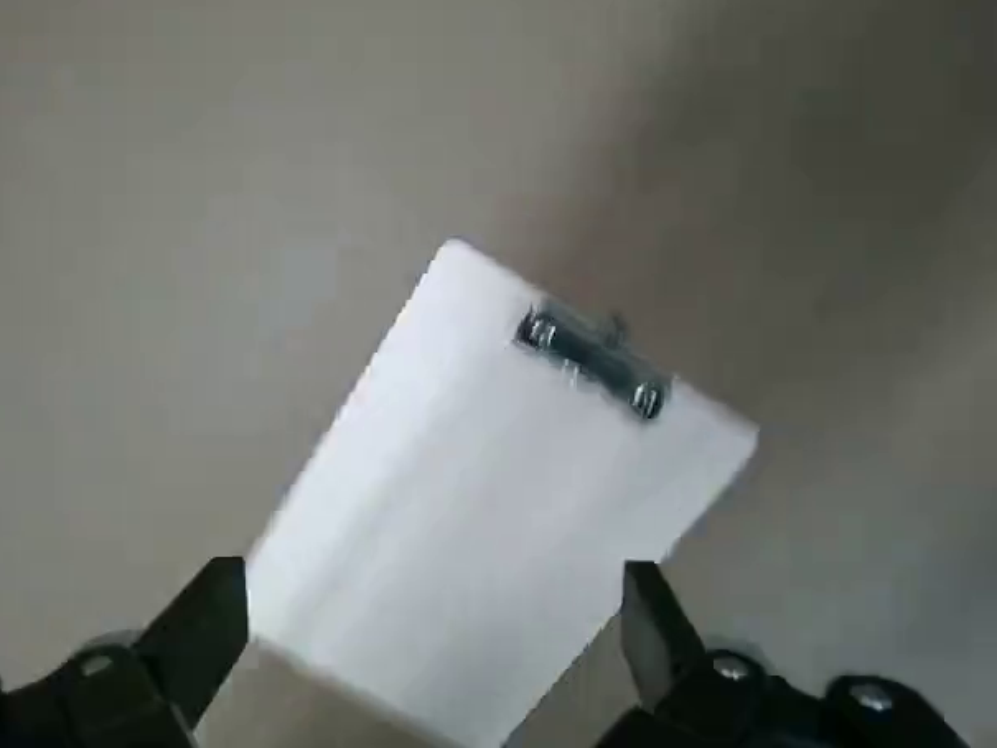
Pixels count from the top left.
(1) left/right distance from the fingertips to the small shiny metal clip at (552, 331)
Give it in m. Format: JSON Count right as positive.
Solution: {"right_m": 0.051}
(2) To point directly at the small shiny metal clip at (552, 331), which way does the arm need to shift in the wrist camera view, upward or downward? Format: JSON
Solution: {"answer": "up"}
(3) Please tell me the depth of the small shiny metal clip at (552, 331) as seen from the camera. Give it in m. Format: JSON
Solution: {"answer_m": 0.373}
